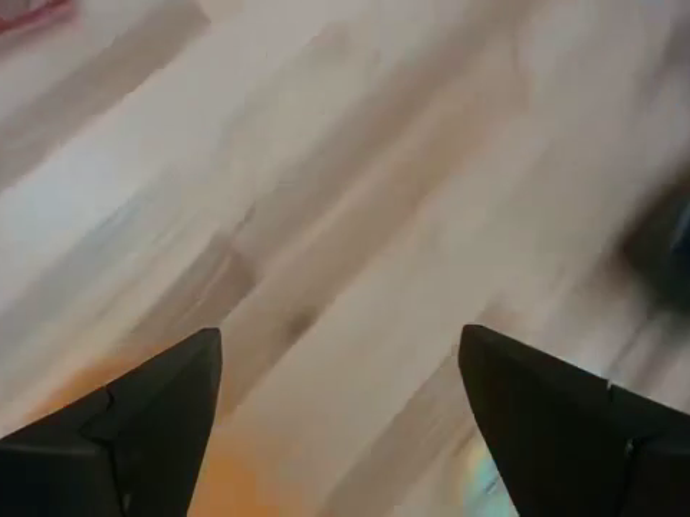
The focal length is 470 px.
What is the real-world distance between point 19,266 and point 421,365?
0.254 meters

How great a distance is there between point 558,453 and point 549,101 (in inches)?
14.37

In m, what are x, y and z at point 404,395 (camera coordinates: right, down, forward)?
(0.040, 0.094, 0.321)

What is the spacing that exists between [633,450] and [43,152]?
0.277 m

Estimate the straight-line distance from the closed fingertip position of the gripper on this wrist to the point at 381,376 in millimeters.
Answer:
214

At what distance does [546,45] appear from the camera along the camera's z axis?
382mm

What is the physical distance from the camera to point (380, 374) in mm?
314

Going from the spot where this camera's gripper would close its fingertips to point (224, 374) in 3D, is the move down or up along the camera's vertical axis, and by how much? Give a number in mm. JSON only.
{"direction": "down", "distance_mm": 49}

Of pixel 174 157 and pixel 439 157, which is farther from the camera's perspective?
pixel 439 157

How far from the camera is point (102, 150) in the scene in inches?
9.79

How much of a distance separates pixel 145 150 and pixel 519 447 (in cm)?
24.5

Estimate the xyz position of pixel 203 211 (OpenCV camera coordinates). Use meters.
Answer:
(-0.084, -0.028, 0.270)

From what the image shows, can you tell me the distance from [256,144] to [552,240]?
0.794 ft

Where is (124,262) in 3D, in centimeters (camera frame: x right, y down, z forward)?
(-12.4, 0.2, 25.2)

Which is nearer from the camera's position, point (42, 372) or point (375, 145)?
point (42, 372)

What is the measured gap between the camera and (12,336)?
228 mm

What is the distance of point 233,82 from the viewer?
0.919 feet

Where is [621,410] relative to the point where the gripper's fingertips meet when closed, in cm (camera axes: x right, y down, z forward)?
(3.9, 0.1, -4.0)

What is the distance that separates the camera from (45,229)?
0.774ft

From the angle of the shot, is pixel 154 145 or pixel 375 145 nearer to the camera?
pixel 154 145

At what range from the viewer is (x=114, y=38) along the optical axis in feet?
0.829

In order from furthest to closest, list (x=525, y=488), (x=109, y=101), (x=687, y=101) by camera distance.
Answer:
(x=687, y=101)
(x=109, y=101)
(x=525, y=488)

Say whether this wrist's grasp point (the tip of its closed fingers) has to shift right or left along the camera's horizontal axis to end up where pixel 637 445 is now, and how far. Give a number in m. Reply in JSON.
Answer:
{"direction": "right", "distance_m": 0.036}

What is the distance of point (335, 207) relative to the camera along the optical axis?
30.5cm

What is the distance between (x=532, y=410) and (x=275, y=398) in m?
0.225

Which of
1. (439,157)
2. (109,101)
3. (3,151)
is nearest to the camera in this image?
(3,151)

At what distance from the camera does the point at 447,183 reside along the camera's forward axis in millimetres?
340
